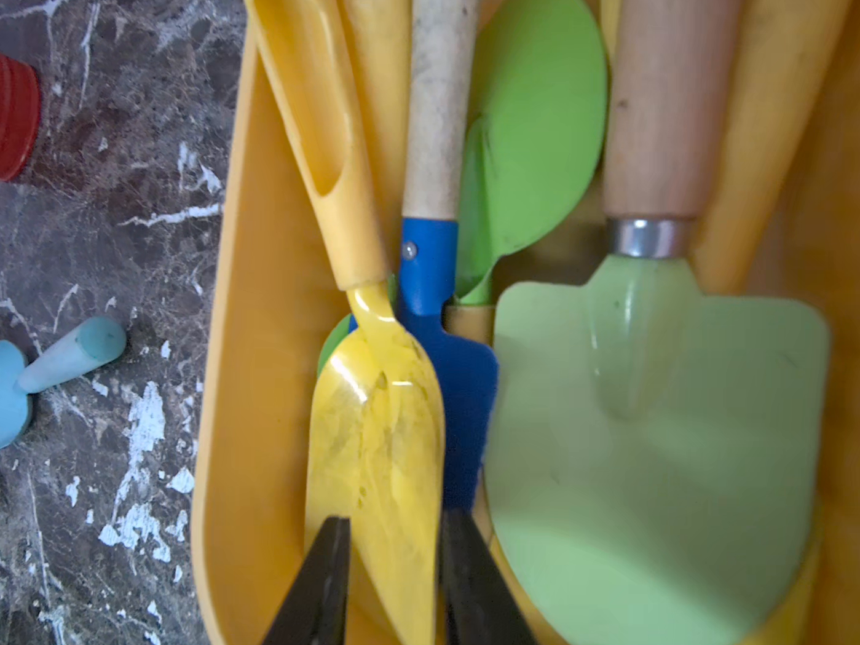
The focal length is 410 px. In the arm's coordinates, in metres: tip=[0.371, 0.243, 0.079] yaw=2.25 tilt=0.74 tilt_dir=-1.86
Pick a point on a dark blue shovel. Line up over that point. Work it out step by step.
Dark blue shovel: pixel (466, 371)
Spot straight below the gripper: (427, 509)
Gap right in the picture ≈ 0.012 m
Gap up in the picture ≈ 0.037 m
Picture right, in the arm's axes = (cos(yaw), sin(yaw)) = (cos(2.25), sin(2.25)) = (-0.628, 0.778)
Picture up, in the arm's axes = (-sin(yaw), cos(yaw)) = (-0.778, -0.628)
Move = gap right × picture right + gap up × picture up = 0.012 × (-0.628, 0.778) + 0.037 × (-0.778, -0.628) = (-0.036, -0.014) m
New position = tip + move = (0.371, 0.243) + (-0.036, -0.014) = (0.335, 0.229) m
Distance to move = √((-0.036)² + (-0.014)²) = 0.039 m
Lined up before moving (within 0.02 m)? 0.039 ≥ 0.02, so no
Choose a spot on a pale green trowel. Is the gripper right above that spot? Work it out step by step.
Pale green trowel: pixel (651, 465)
Spot straight below the gripper: (427, 509)
Gap right in the picture ≈ 0.055 m
Gap up in the picture ≈ 0.014 m
Picture right, in the arm's axes = (cos(yaw), sin(yaw)) = (cos(2.25), sin(2.25)) = (-0.628, 0.778)
Picture up, in the arm's axes = (-sin(yaw), cos(yaw)) = (-0.778, -0.628)
Move = gap right × picture right + gap up × picture up = 0.055 × (-0.628, 0.778) + 0.014 × (-0.778, -0.628) = (-0.045, 0.034) m
New position = tip + move = (0.371, 0.243) + (-0.045, 0.034) = (0.326, 0.277) m
Distance to move = √((-0.045)² + 0.034²) = 0.056 m
Lined up (within 0.02 m)? 0.056 ≥ 0.02, so no
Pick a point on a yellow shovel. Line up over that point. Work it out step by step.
Yellow shovel: pixel (377, 422)
Spot straight below the gripper: (427, 509)
Gap right in the picture ≈ -0.020 m
Gap up in the picture ≈ 0.020 m
Picture right, in the arm's axes = (cos(yaw), sin(yaw)) = (cos(2.25), sin(2.25)) = (-0.628, 0.778)
Picture up, in the arm's axes = (-sin(yaw), cos(yaw)) = (-0.778, -0.628)
Move = gap right × picture right + gap up × picture up = -0.020 × (-0.628, 0.778) + 0.020 × (-0.778, -0.628) = (-0.003, -0.028) m
New position = tip + move = (0.371, 0.243) + (-0.003, -0.028) = (0.368, 0.215) m
Distance to move = √((-0.003)² + (-0.028)²) = 0.028 m
Lined up before moving (within 0.02 m)? 0.028 ≥ 0.02, so no
